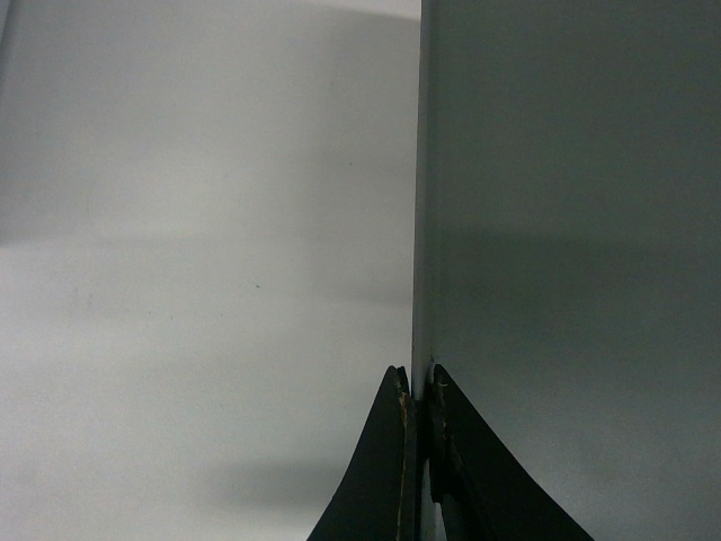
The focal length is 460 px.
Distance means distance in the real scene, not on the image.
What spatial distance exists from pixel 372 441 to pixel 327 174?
171 mm

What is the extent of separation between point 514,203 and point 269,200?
0.440 feet

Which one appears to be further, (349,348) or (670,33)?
(349,348)

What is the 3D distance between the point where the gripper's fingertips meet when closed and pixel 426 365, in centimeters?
0.5

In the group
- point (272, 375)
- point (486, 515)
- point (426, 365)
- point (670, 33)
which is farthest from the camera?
point (272, 375)

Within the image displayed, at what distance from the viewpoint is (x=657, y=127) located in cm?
13.2

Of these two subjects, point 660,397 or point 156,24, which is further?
point 156,24

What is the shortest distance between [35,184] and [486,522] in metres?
0.233

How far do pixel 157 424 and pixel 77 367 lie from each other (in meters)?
0.041

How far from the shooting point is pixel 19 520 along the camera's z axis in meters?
0.171

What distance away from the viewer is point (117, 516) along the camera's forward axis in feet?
0.576

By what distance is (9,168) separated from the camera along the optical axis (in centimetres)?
20.4

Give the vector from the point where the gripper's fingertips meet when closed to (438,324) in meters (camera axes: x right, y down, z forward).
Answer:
(0.008, -0.011, 0.014)

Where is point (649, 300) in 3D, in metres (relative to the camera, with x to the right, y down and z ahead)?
(0.072, 0.005, 0.119)

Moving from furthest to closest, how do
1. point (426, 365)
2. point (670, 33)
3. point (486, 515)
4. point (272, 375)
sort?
point (272, 375)
point (670, 33)
point (426, 365)
point (486, 515)

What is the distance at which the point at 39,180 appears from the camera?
205mm

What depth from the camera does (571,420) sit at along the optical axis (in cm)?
10.4

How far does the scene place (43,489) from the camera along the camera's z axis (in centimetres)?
17.5

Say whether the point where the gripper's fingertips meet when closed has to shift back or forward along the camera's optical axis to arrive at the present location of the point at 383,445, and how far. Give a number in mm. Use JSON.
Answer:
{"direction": "back", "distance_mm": 27}

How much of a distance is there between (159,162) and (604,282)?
0.647 feet

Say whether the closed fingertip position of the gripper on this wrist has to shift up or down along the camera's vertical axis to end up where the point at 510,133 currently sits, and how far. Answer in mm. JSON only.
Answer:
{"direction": "up", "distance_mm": 63}

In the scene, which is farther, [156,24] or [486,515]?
[156,24]

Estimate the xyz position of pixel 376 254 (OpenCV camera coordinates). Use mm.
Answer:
(2, -12, 217)

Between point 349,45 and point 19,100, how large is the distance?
0.163 metres

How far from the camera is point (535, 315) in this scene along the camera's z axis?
0.110 m

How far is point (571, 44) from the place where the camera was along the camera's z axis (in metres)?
0.133

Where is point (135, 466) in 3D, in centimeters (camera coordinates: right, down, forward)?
(-9.6, 7.5, 18.2)
